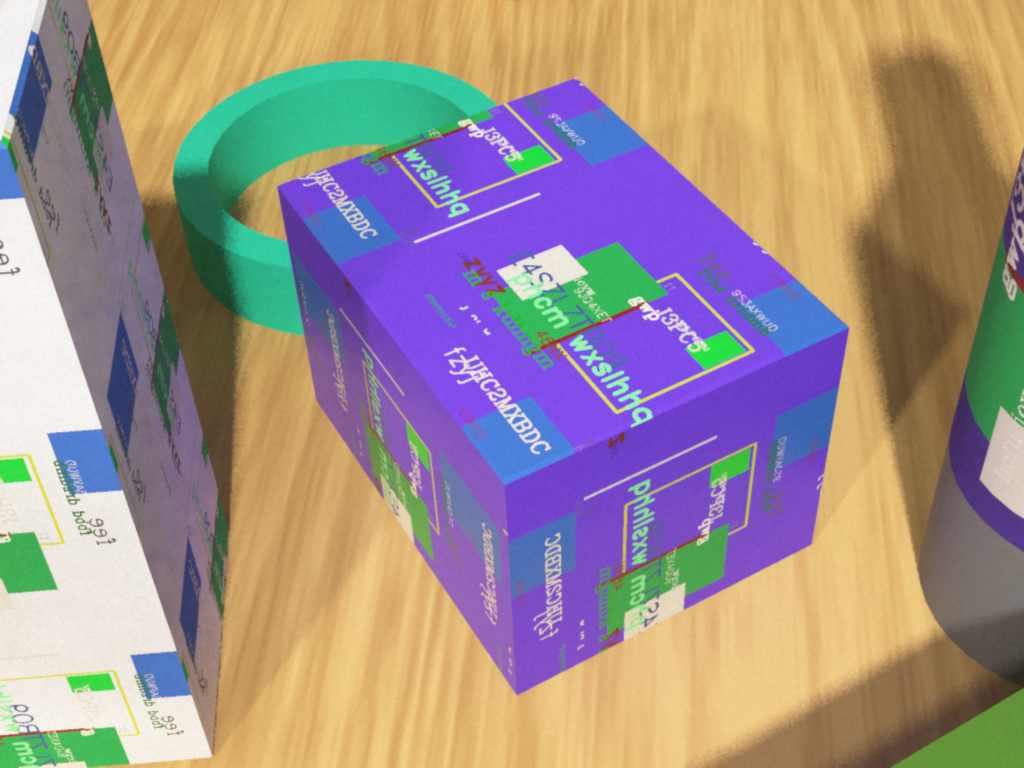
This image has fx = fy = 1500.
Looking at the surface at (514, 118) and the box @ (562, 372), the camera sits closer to the box @ (562, 372).
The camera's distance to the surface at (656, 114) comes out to 18.3 in.
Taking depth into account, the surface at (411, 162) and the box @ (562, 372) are 3.0 in apart.
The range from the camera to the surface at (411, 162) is 13.2 in.
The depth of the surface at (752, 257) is 12.2 in.
